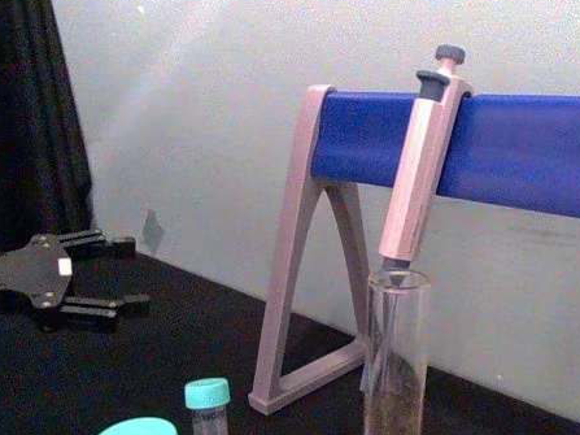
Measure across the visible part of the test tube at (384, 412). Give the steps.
Physical size ≈ 1.5 cm
Edges: (363, 412), (420, 414)
Size in pixels = √((420 - 363)² + (414 - 412)²) = 57 px
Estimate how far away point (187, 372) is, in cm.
52.2
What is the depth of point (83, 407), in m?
0.46
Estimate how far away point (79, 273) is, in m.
0.80
